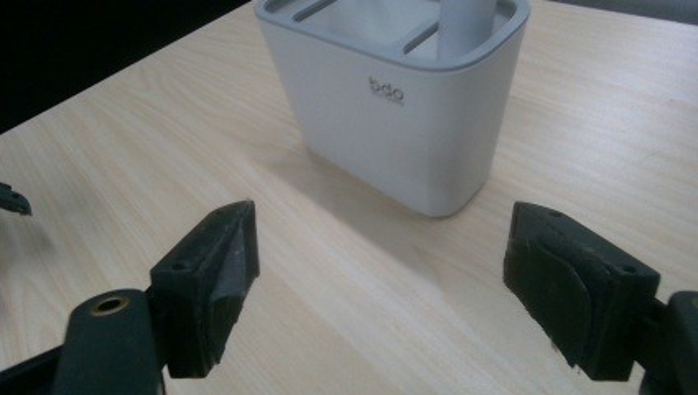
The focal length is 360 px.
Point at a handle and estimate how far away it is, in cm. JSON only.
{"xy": [466, 25], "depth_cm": 15.3}
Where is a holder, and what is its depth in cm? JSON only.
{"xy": [395, 106], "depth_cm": 17.4}
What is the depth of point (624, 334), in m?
0.067
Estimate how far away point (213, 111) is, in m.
0.351
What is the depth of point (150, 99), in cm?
38.4
